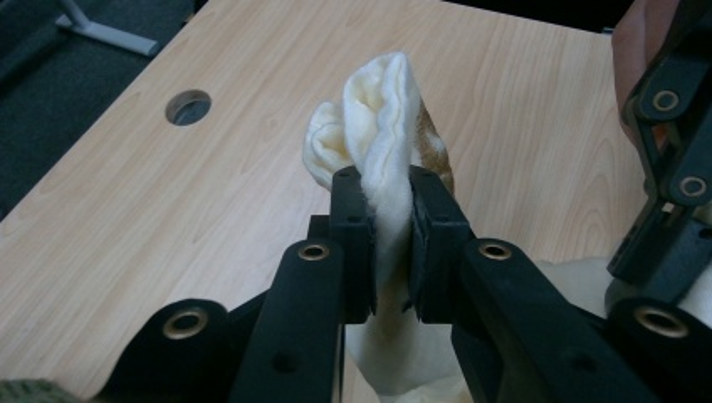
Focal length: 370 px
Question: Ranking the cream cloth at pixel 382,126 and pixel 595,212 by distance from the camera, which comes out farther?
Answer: pixel 595,212

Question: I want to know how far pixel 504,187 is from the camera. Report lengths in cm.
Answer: 31.5 cm

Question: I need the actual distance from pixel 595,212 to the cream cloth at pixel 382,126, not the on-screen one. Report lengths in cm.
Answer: 27.4 cm

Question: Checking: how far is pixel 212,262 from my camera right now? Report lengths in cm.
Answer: 30.3 cm

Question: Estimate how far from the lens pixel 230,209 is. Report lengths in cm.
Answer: 32.5 cm

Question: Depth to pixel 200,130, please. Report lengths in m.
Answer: 0.369 m

